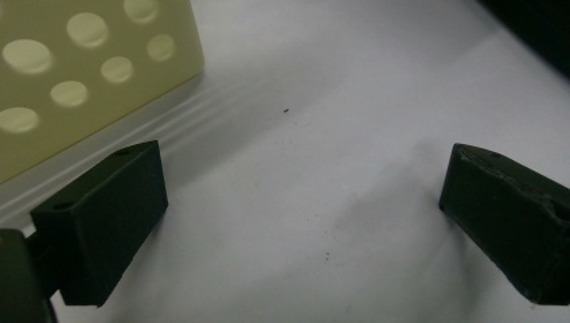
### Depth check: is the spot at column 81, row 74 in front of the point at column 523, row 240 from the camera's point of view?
Nope.

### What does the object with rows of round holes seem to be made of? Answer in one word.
Plastic

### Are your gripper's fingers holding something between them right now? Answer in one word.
No

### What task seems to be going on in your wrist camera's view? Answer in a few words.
Unclear; perhaps approaching a holed container

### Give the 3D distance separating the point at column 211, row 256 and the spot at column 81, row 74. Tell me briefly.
approx 6.7 cm

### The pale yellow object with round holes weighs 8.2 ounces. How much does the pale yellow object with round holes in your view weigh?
It weighs 8.2 ounces.

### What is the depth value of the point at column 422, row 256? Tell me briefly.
Around 9.0 cm.

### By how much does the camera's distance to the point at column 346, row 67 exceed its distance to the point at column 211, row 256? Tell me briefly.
The point at column 346, row 67 is farther by 3.0 cm.

